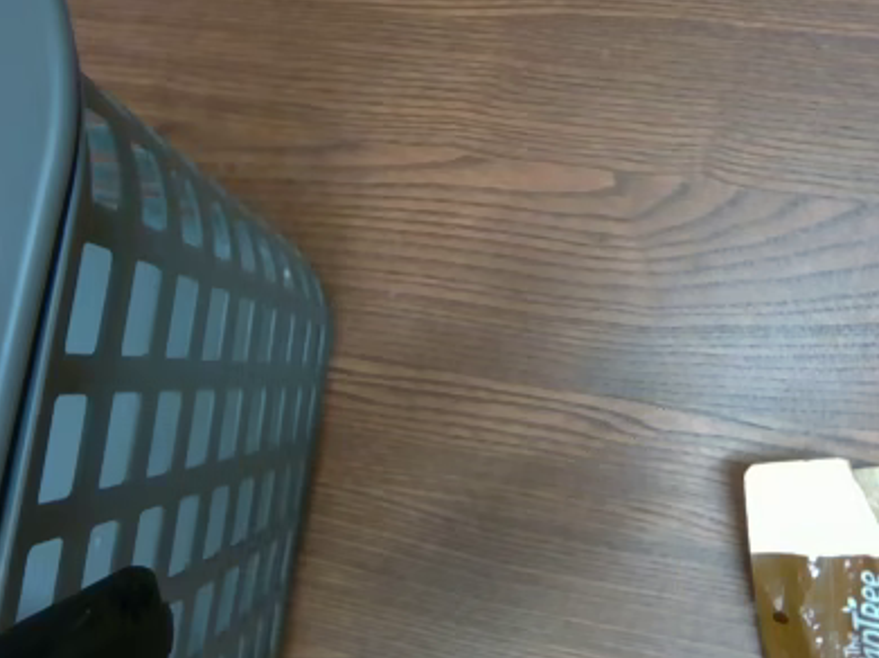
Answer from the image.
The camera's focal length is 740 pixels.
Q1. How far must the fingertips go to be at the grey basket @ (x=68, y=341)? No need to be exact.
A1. Approx. 13 cm

